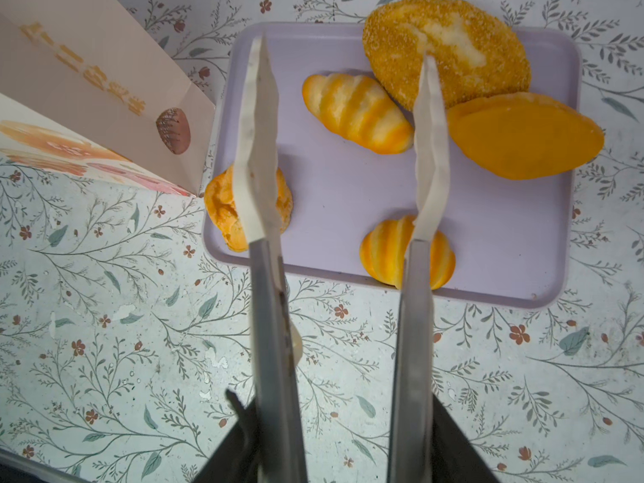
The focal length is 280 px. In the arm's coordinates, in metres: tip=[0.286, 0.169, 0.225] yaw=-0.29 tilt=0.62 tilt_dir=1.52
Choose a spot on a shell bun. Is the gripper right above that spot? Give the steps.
Shell bun: pixel (383, 257)
Going straight down, the gripper lands at: (376, 324)
Error right in the picture ≈ 0.010 m
Error up in the picture ≈ 0.062 m
Picture right, in the arm's axes = (cos(yaw), sin(yaw)) = (cos(-0.29), sin(-0.29)) = (0.958, -0.286)
Picture up, in the arm's axes = (-sin(yaw), cos(yaw)) = (0.286, 0.958)
Move = error right × picture right + error up × picture up = 0.010 × (0.958, -0.286) + 0.062 × (0.286, 0.958) = (0.027, 0.057) m
Target = tip + move = (0.286, 0.169) + (0.027, 0.057) = (0.313, 0.226) m
Distance to move = √(0.027² + 0.057²) = 0.063 m
Lined up (within 0.02 m)? 0.063 ≥ 0.02, so no
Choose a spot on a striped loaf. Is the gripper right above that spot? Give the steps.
Striped loaf: pixel (356, 113)
Going straight down, the gripper lands at: (376, 324)
Error right in the picture ≈ -0.013 m
Error up in the picture ≈ 0.198 m
Picture right, in the arm's axes = (cos(yaw), sin(yaw)) = (cos(-0.29), sin(-0.29)) = (0.958, -0.286)
Picture up, in the arm's axes = (-sin(yaw), cos(yaw)) = (0.286, 0.958)
Move = error right × picture right + error up × picture up = -0.013 × (0.958, -0.286) + 0.198 × (0.286, 0.958) = (0.044, 0.193) m
Target = tip + move = (0.286, 0.169) + (0.044, 0.193) = (0.330, 0.362) m
Distance to move = √(0.044² + 0.193²) = 0.198 m
Lined up (within 0.02 m)? 0.198 ≥ 0.02, so no
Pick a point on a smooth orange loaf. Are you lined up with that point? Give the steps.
Smooth orange loaf: pixel (524, 136)
Going straight down, the gripper lands at: (376, 324)
Error right in the picture ≈ 0.134 m
Error up in the picture ≈ 0.158 m
Picture right, in the arm's axes = (cos(yaw), sin(yaw)) = (cos(-0.29), sin(-0.29)) = (0.958, -0.286)
Picture up, in the arm's axes = (-sin(yaw), cos(yaw)) = (0.286, 0.958)
Move = error right × picture right + error up × picture up = 0.134 × (0.958, -0.286) + 0.158 × (0.286, 0.958) = (0.174, 0.113) m
Target = tip + move = (0.286, 0.169) + (0.174, 0.113) = (0.460, 0.282) m
Distance to move = √(0.174² + 0.113²) = 0.207 m
Lined up (within 0.02 m)? 0.207 ≥ 0.02, so no
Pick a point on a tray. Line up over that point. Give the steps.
Tray: pixel (515, 244)
Going straight down, the gripper lands at: (376, 324)
Error right in the picture ≈ 0.141 m
Error up in the picture ≈ 0.076 m
Picture right, in the arm's axes = (cos(yaw), sin(yaw)) = (cos(-0.29), sin(-0.29)) = (0.958, -0.286)
Picture up, in the arm's axes = (-sin(yaw), cos(yaw)) = (0.286, 0.958)
Move = error right × picture right + error up × picture up = 0.141 × (0.958, -0.286) + 0.076 × (0.286, 0.958) = (0.157, 0.032) m
Target = tip + move = (0.286, 0.169) + (0.157, 0.032) = (0.443, 0.201) m
Distance to move = √(0.157² + 0.032²) = 0.160 m
Lined up before the move (within 0.02 m)? 0.160 ≥ 0.02, so no
